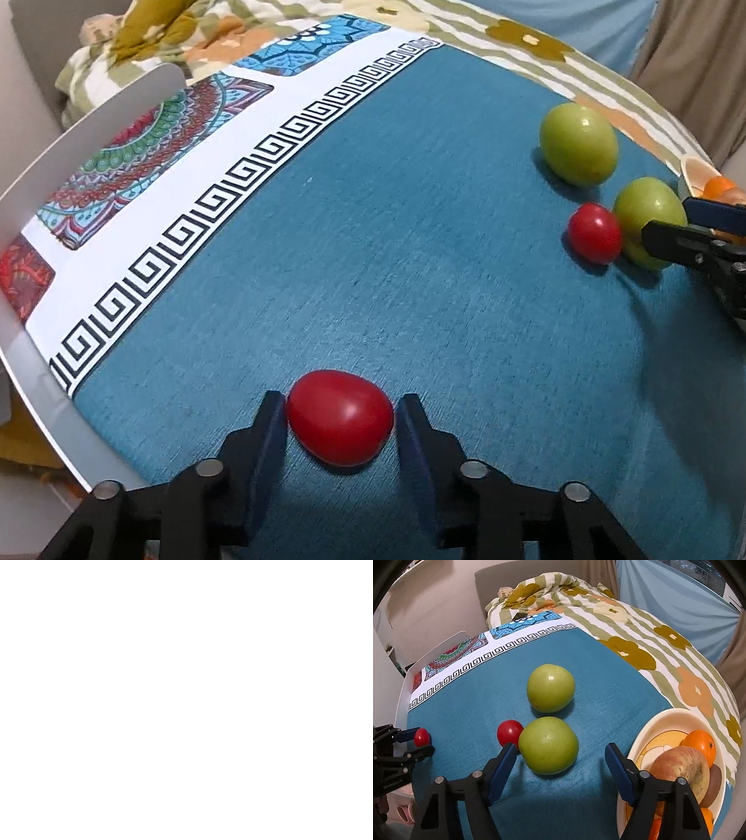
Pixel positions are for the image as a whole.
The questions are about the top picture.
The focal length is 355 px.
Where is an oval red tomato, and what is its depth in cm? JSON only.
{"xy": [340, 418], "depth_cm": 10.4}
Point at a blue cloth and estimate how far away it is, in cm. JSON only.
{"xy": [403, 248], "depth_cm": 16.0}
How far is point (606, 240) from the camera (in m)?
0.141
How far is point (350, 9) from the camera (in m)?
0.727
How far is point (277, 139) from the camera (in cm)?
19.4
